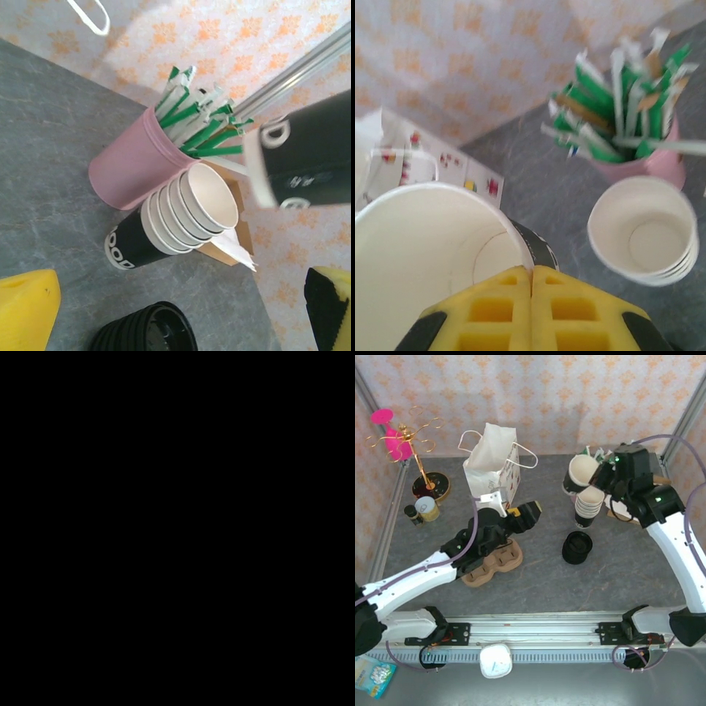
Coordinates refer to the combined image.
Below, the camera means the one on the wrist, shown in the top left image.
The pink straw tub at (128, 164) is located 32.2 cm from the end effector's fingertips.
